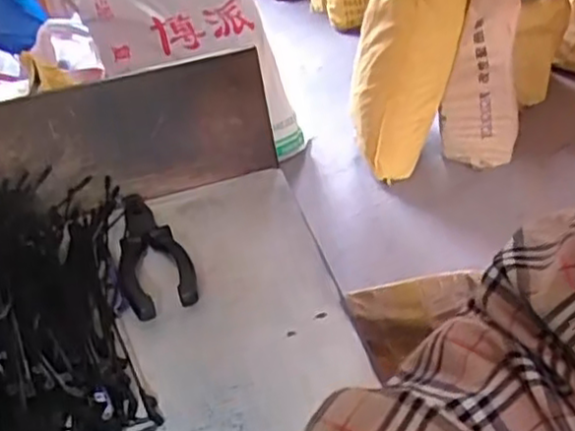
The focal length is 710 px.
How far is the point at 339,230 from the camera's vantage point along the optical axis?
6.136 ft

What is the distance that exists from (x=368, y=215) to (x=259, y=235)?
4.709 feet

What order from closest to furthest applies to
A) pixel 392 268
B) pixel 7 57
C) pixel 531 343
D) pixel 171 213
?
pixel 531 343 → pixel 171 213 → pixel 392 268 → pixel 7 57

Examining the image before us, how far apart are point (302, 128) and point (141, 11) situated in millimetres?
609

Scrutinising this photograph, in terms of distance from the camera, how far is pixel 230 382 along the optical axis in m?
0.43

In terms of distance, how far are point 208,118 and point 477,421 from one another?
15.72 inches

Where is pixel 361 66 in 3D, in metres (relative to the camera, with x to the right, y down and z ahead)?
(0.213, -0.428, 2.024)

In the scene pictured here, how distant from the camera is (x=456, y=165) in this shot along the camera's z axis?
2241mm

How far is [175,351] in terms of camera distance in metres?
0.46

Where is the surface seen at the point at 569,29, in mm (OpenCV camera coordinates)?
(973, -644, 2400)

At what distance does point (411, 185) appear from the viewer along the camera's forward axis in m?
2.15

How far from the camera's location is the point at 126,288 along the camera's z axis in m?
0.52

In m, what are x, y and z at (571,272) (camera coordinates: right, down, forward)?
(0.118, 0.024, 0.290)

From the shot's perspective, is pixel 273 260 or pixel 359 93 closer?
pixel 273 260

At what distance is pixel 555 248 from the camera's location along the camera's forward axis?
1.033ft

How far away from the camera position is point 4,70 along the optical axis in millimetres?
2705

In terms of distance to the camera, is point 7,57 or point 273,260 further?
point 7,57

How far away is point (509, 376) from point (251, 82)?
0.38 meters

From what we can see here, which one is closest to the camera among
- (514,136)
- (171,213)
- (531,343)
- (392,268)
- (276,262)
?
(531,343)

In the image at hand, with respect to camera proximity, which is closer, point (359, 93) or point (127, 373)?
point (127, 373)

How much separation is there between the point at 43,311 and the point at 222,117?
23.5 centimetres

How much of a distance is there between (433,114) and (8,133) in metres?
1.58

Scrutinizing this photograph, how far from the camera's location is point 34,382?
405 millimetres
